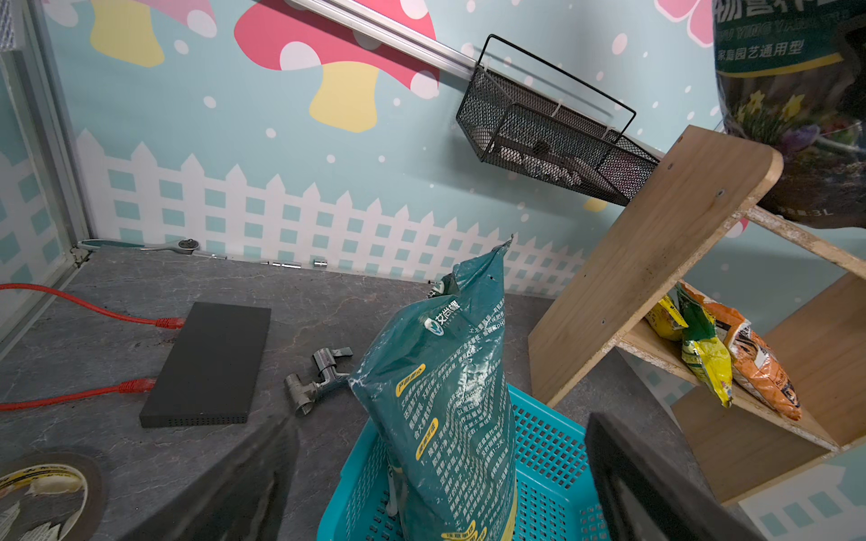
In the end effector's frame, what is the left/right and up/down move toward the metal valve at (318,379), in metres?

0.174 m left, 0.259 m down

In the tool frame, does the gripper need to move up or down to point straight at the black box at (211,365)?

down

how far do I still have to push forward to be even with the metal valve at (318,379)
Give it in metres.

around 0.265 m

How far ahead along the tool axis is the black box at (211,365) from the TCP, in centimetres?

around 22.4 cm

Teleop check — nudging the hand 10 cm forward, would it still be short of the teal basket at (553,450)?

yes

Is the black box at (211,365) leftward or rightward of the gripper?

left

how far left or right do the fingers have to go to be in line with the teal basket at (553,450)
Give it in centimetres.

17.0 cm right

